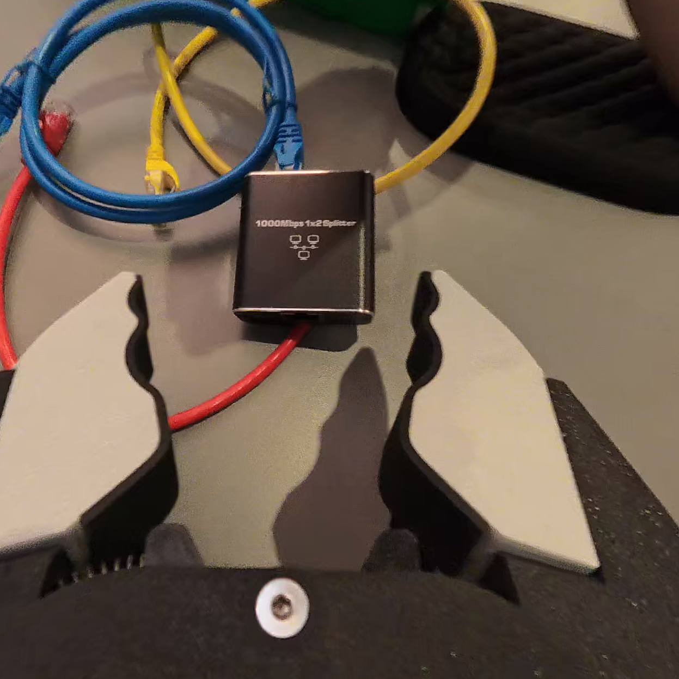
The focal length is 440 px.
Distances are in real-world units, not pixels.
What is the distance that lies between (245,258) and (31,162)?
111mm

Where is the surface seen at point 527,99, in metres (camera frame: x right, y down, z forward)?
(0.099, -0.130, 0.238)

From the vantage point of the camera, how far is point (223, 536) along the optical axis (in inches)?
5.91

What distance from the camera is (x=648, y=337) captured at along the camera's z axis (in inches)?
8.49

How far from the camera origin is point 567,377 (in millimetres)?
200

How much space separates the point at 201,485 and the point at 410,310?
0.110m

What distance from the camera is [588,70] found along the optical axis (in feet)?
0.842

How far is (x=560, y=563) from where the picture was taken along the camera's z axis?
0.214 feet

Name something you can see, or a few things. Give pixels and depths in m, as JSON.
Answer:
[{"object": "loose yellow plug", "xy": [158, 168], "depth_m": 0.183}, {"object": "black switch", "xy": [305, 242], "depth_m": 0.160}, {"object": "blue plug", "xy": [288, 145], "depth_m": 0.178}]

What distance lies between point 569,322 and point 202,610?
202 millimetres

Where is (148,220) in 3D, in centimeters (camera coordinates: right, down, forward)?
(-8.4, -5.3, 17.9)

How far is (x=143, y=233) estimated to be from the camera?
0.185 meters

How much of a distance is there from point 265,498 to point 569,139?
22.3cm

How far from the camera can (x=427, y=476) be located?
0.237 feet

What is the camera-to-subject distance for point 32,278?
0.167 metres
